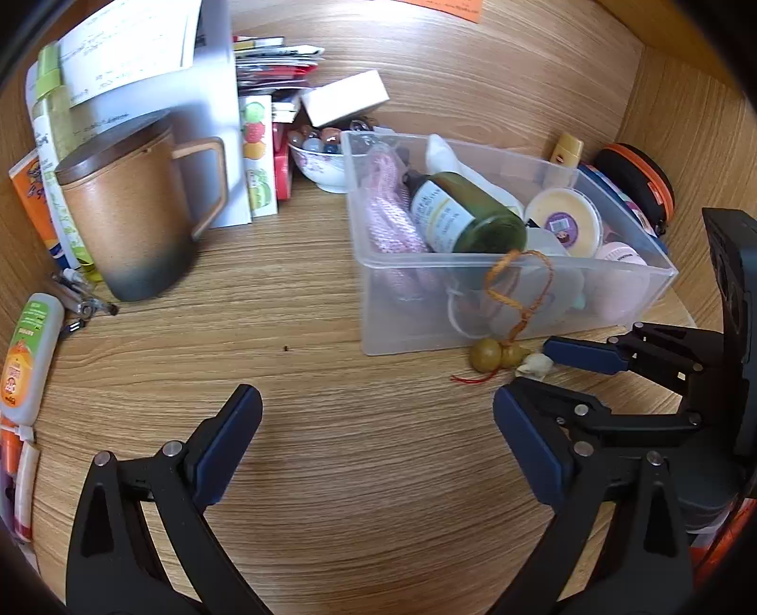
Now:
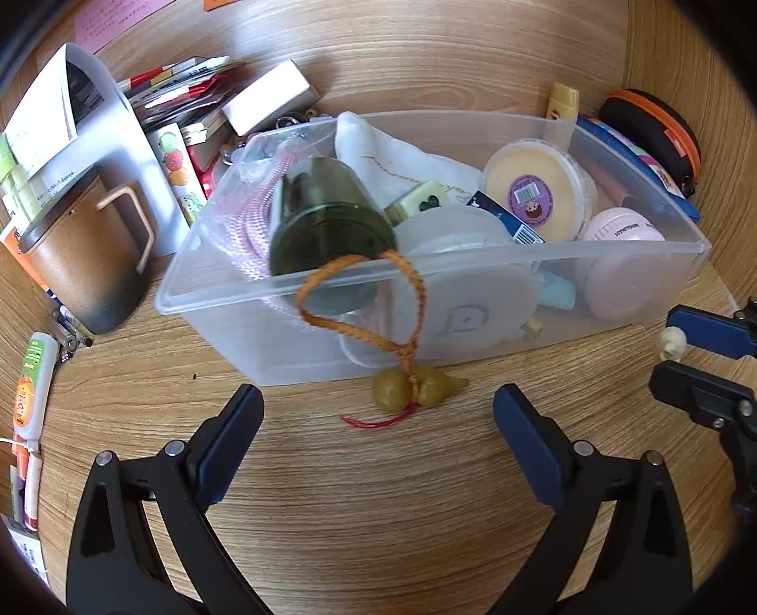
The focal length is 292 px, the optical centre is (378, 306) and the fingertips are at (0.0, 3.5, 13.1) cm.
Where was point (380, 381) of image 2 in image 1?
[480, 347]
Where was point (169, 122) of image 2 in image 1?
[258, 93]
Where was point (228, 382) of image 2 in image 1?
[330, 353]
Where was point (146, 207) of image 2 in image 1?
[225, 170]
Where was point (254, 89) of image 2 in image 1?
[338, 86]
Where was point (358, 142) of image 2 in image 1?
[450, 162]
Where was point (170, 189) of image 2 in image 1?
[241, 160]
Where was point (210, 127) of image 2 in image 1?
[295, 110]
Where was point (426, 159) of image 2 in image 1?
[489, 185]
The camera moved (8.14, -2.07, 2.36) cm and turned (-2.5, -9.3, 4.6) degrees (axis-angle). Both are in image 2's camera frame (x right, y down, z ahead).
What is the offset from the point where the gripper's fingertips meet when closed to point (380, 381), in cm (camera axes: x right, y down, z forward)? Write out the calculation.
In image 1: (480, 347)
Lens distortion: small
With the camera's turn undone = (480, 347) rotated by (2.5, 9.3, -4.6) degrees = (539, 326)
Parallax in x = 539 − 380 = 159 px
Pixels from centre = 539 − 378 = 161 px
Depth = (focal length × move right − pixels from centre × move ahead) / parallax = (292 × 8.14 − 161 × 2.36) / 159 = (2376.88 − 379.96) / 159 = 1996.92 / 159 = 12.6 cm
Right of the camera = (x − centre x) × depth / focal length = (380 − 378) × 12.6 / 292 = 0.1 cm
Down from the camera = (y − centre y) × depth / focal length = (381 − 306) × 12.6 / 292 = 3.2 cm
From the fingertips = (right, down, depth) − fingertips = (0.1, 3.2, 12.6) − (0.0, 3.5, 13.1) = (0.1, -0.3, -0.5) cm
Between the fingers? yes
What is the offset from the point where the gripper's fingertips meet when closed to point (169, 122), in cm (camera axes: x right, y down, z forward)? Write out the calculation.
In image 1: (258, 93)
Lens distortion: too large to triangulate
Depth by eye ≈ 14.3 cm
Right of the camera ≈ -15.8 cm
Down from the camera ≈ -13.8 cm
From the fingertips = (right, down, depth) − fingertips = (-15.8, -13.8, 14.3) − (0.0, 3.5, 13.1) = (-15.8, -17.3, 1.2) cm
Between the fingers? no
